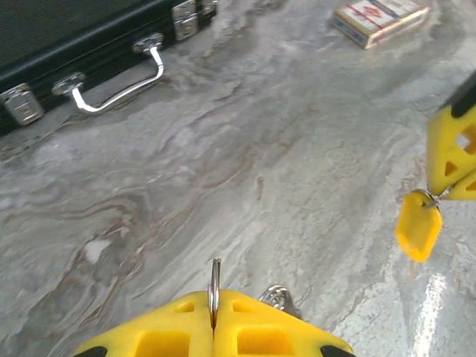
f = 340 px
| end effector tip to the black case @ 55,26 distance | 347 mm. |
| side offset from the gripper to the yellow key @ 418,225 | Right: 103 mm. |
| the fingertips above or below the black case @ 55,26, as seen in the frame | Below. |
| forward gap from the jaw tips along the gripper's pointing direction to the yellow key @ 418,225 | 75 mm. |
